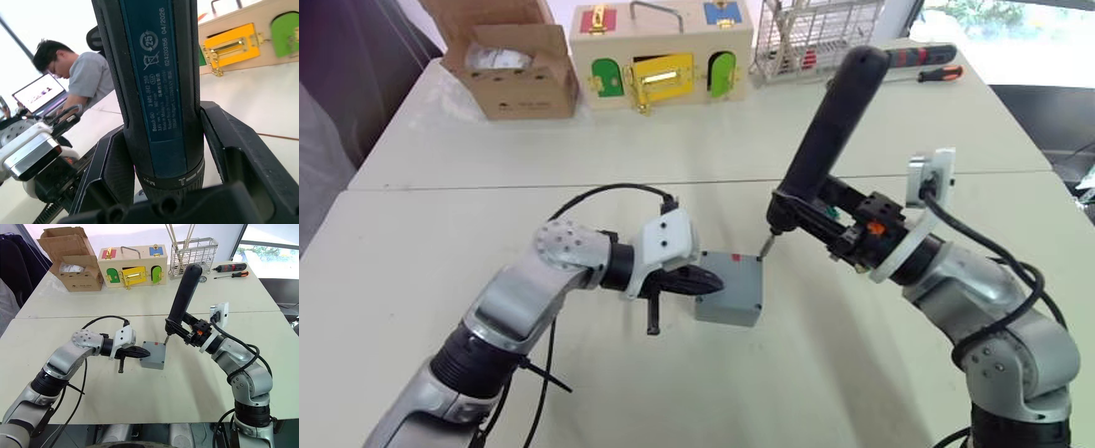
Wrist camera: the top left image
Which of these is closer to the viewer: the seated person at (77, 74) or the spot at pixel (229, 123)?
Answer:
The spot at pixel (229, 123) is closer.
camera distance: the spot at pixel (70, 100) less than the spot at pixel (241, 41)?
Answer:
No
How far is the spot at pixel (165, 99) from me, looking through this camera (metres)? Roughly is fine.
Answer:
That's 0.06 m.
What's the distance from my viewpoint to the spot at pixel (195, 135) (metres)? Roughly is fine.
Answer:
0.08 m.
